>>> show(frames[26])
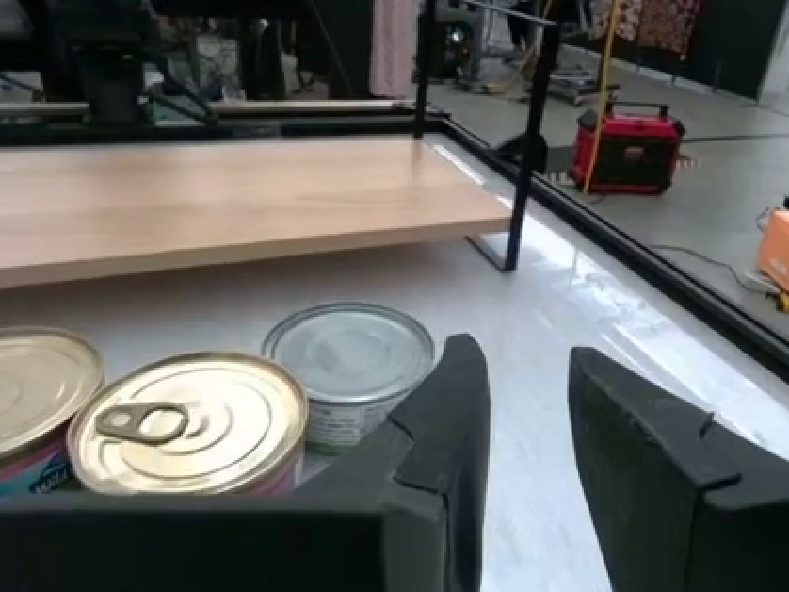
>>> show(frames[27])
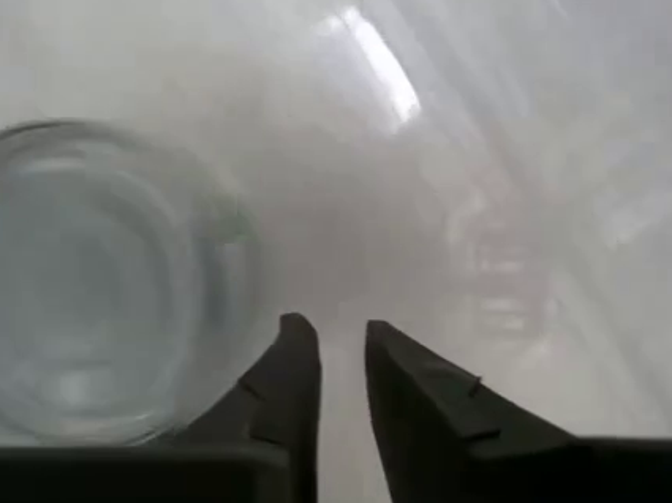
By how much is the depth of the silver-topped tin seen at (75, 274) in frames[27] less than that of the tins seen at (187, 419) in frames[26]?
7.1 centimetres

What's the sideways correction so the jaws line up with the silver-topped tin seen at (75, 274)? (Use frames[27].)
left by 8.1 centimetres

